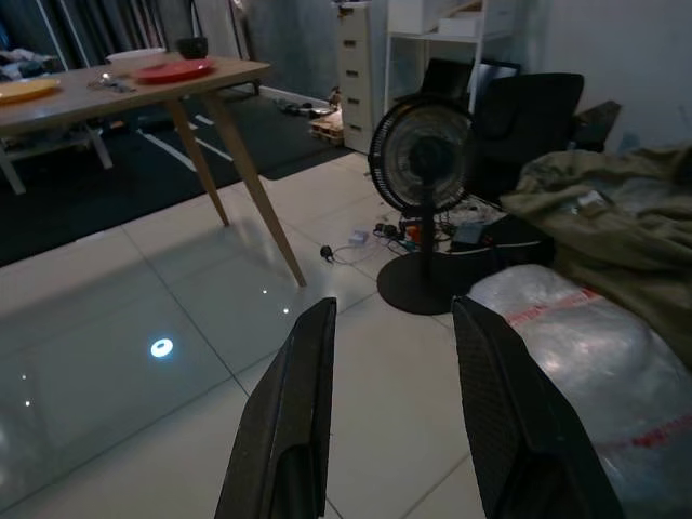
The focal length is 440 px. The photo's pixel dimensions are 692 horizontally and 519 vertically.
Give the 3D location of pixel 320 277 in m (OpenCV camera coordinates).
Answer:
(-0.089, 0.071, 1.492)

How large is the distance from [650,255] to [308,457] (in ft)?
3.11

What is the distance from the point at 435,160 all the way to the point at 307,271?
0.60m

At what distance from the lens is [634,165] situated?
1.03m

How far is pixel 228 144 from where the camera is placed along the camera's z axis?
119.6cm

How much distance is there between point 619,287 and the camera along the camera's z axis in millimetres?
870

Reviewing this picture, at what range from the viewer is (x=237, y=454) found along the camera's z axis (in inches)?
2.91

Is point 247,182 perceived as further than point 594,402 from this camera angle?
Yes

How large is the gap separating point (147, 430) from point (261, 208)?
0.64m

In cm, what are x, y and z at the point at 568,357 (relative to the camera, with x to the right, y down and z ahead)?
(39.0, 17.8, 78.1)

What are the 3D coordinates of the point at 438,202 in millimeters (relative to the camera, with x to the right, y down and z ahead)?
(245, -144, 1193)

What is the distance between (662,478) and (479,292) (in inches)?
18.06

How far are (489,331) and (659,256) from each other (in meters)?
0.90

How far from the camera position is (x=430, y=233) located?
129.3 cm

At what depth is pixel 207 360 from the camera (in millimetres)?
1205

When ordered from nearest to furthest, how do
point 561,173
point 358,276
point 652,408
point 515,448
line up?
point 515,448 < point 652,408 < point 561,173 < point 358,276

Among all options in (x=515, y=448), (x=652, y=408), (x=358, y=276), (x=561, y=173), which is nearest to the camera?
(x=515, y=448)

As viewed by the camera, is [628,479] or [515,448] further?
[628,479]

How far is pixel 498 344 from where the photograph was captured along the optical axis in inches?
3.39

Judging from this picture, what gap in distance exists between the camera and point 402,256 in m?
1.52

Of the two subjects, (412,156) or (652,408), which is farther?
(412,156)

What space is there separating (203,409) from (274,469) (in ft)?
3.63

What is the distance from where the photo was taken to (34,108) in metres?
0.93
